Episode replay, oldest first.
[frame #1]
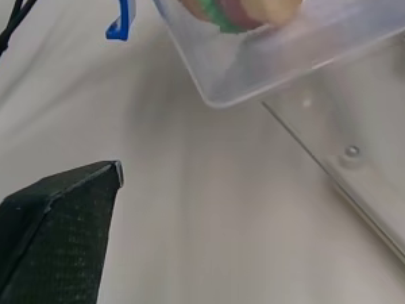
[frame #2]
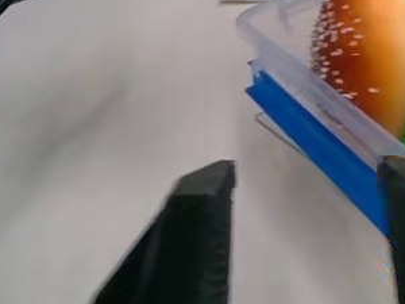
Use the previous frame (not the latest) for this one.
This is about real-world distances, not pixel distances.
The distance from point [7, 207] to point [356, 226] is 9 in.
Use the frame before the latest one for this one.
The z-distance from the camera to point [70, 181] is 3 in.
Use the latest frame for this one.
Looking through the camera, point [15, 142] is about 17 in away.
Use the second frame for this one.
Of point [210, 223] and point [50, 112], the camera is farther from point [50, 112].
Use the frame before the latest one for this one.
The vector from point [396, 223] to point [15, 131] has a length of 11 in.
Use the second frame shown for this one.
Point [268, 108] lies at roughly 11 in from the camera.
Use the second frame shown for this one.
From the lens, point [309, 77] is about 10 in away.
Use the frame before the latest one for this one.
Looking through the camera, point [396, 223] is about 11 in away.
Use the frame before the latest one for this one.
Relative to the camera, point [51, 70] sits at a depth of 19 in.
